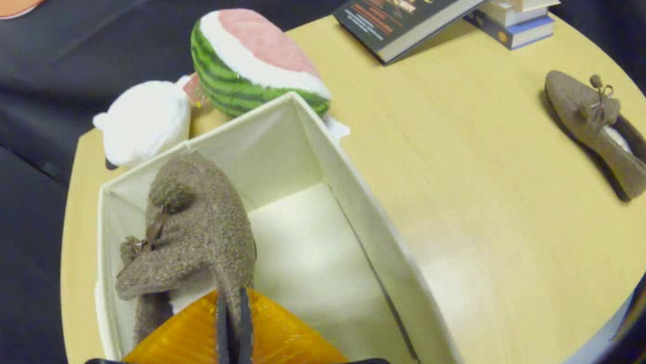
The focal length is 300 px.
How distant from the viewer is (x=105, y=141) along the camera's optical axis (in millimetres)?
366

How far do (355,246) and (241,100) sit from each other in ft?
0.781

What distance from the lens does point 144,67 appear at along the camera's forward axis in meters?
0.572

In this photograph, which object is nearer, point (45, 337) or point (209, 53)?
point (209, 53)

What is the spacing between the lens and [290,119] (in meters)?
0.238

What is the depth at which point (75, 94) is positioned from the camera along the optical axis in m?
0.530

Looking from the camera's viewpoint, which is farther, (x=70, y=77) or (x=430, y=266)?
(x=70, y=77)

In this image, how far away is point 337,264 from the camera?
0.287 meters

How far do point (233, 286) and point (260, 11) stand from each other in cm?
68.6

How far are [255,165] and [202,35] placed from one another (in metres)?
0.249

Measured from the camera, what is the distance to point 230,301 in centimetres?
12.1

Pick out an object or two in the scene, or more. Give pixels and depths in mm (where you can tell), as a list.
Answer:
- brown fuzzy shoe (196, 228)
- white storage box (378, 257)
- plush watermelon slice (256, 63): 320 mm

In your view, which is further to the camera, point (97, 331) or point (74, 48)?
point (74, 48)

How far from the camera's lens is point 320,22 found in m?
0.549

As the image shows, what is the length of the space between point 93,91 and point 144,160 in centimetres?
41.8

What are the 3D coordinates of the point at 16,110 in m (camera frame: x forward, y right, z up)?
(0.457, -0.799, 0.208)

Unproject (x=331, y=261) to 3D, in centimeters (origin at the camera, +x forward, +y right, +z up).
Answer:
(29.0, 1.1, -9.0)

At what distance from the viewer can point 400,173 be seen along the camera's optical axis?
351 millimetres
